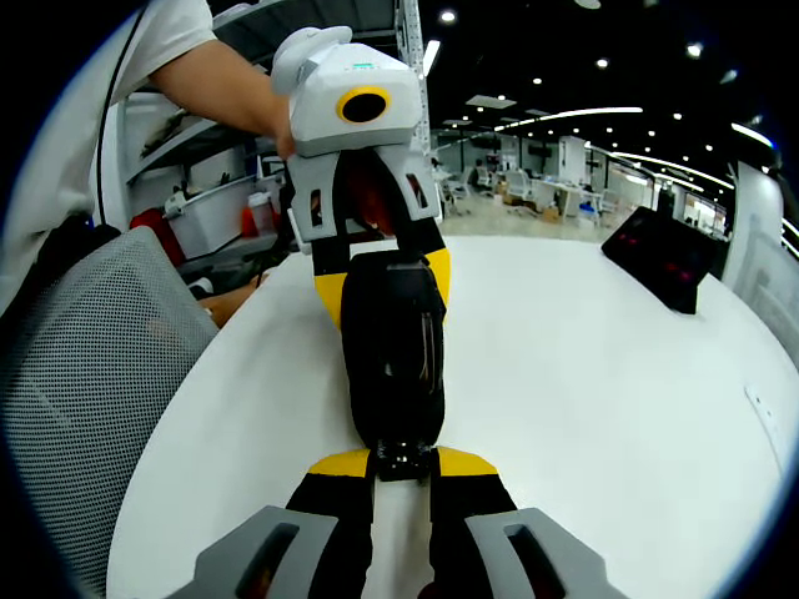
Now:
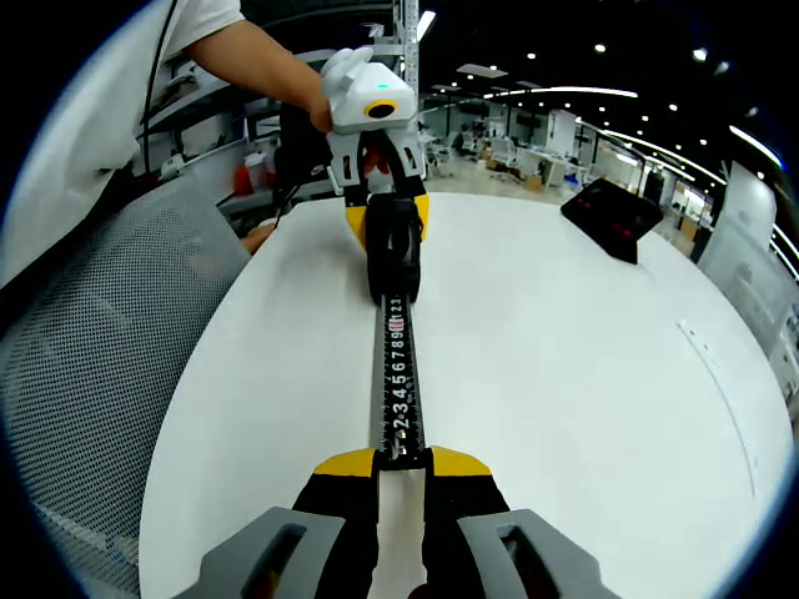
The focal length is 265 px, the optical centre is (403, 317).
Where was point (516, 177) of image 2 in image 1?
[532, 211]
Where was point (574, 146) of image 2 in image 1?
[586, 172]
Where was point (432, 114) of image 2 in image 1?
[446, 150]
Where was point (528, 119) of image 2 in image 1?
[539, 149]
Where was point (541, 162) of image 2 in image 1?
[556, 193]
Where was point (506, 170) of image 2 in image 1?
[522, 203]
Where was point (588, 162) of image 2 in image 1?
[601, 188]
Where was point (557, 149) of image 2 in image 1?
[570, 177]
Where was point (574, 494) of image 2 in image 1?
out of view
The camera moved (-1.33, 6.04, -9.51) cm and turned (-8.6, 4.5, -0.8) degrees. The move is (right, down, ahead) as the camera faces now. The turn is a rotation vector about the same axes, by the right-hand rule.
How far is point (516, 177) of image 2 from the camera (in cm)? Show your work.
Match in image 1: (532, 211)
Lens distortion: too large to triangulate
Depth by eye: about 356.6 cm
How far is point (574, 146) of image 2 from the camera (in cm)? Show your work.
Match in image 1: (586, 172)
Lens distortion: too large to triangulate
Depth by eye: about 375.7 cm
